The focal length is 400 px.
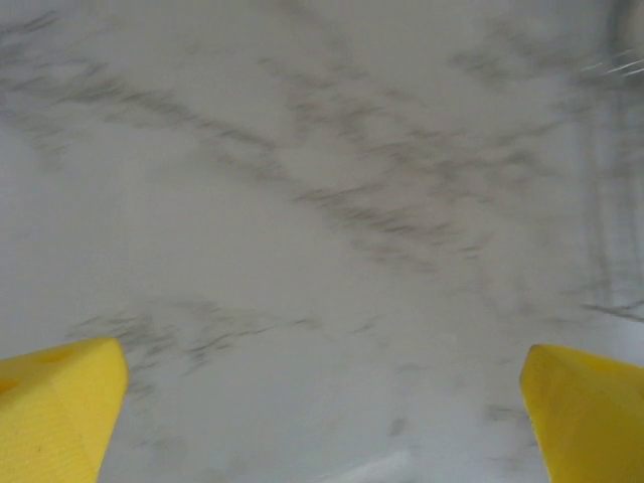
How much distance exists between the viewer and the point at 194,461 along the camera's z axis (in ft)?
0.68

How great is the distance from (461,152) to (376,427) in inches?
8.16

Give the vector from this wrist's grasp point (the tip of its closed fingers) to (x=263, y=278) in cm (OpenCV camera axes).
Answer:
(-3.5, -0.7, 13.6)

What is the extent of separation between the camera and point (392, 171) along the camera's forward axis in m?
0.27

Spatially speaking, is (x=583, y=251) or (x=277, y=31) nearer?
(x=277, y=31)

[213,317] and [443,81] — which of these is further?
[443,81]

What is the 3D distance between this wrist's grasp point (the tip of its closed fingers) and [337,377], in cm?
16.1

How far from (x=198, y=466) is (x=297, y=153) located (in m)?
0.19

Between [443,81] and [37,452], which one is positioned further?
[443,81]

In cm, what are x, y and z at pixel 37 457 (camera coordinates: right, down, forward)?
(-5.0, 3.9, 6.9)

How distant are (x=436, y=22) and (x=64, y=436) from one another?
334 mm

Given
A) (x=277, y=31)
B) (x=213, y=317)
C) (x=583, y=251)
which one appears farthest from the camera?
(x=583, y=251)

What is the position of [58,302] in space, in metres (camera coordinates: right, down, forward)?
(-0.127, 0.030, 0.189)

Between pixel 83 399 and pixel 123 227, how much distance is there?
13.9cm

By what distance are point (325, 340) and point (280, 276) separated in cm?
5.0

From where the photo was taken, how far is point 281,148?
0.24 meters

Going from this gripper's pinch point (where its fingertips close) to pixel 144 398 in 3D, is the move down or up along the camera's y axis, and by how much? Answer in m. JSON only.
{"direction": "down", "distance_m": 0.052}

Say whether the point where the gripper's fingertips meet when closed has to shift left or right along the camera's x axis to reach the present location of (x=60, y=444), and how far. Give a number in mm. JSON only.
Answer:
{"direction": "left", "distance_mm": 51}

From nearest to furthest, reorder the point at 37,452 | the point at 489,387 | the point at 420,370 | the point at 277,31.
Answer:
the point at 37,452, the point at 277,31, the point at 420,370, the point at 489,387

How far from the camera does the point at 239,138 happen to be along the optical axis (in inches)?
9.10

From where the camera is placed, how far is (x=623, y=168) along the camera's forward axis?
0.39 metres

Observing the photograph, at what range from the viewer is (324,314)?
24.6 centimetres

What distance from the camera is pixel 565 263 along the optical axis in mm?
343

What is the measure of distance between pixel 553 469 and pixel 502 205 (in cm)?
26.3

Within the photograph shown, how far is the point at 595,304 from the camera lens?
1.167 feet

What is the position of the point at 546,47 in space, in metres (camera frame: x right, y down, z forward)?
(0.205, -0.174, 0.353)

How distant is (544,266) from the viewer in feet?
1.09
